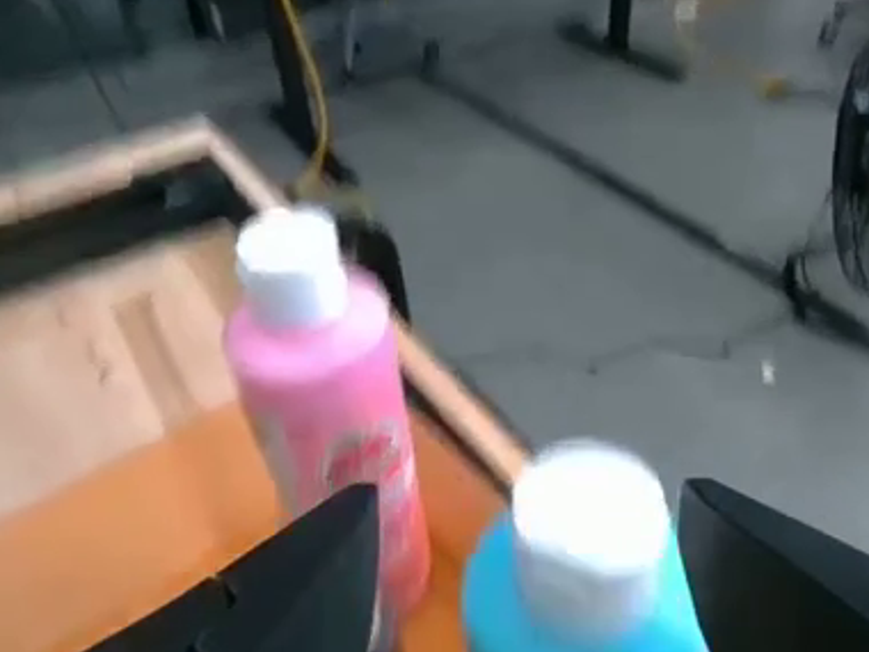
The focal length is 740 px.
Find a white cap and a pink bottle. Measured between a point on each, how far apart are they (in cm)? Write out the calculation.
White cap: at (286, 252), depth ≈ 19.5 cm
Pink bottle: at (307, 332), depth ≈ 20.3 cm
Difference across the image ≈ 2.1 cm
Depth difference = 20.3 − 19.5 = 0.8 cm
Straight-line distance = √(difference across the image² + depth difference²) = √(2.1² + 0.8²) = 2.2 cm
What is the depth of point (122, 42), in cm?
324.7
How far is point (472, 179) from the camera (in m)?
2.289
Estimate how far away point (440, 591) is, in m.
0.301
